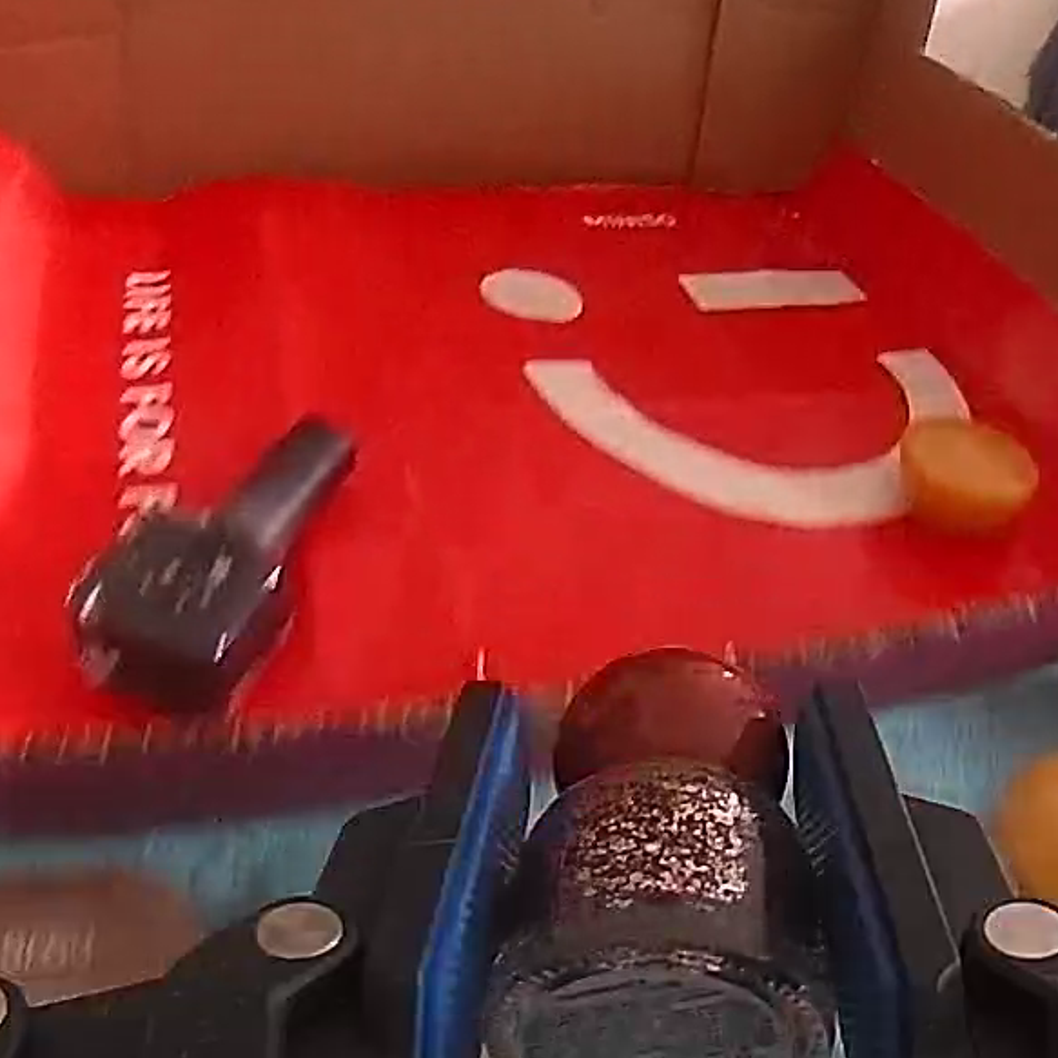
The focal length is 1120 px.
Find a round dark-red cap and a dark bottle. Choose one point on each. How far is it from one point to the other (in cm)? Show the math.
Round dark-red cap: at (670, 724), depth ≈ 10.8 cm
Dark bottle: at (209, 570), depth ≈ 19.4 cm
Gap across the image ≈ 8.4 cm
Depth gap = 19.4 - 10.8 = 8.6 cm
Straight-line distance = √(gap across the image² + depth gap²) = √(8.4² + 8.6²) = 12.0 cm
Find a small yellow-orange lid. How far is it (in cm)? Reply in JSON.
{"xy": [966, 474], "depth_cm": 27.3}
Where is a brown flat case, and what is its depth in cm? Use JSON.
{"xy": [48, 937], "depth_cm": 13.3}
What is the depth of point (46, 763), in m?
0.14
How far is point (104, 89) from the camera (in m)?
0.33
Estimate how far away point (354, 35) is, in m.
0.35
